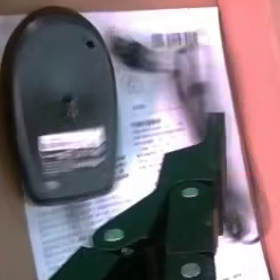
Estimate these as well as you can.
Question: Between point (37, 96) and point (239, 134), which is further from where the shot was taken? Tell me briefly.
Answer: Probably point (239, 134).

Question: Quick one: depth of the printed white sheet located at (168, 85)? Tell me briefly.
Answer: About 326 mm from the camera.

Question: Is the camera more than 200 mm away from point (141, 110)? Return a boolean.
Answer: True

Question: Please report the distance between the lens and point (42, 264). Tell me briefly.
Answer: I'd say 287 mm.

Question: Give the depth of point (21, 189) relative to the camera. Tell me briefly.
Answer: It's 289 mm away.

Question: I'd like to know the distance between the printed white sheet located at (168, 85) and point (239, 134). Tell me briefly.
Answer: Roughly 61 mm in a straight line.

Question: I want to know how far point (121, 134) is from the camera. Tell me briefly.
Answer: The camera is 310 mm from point (121, 134).

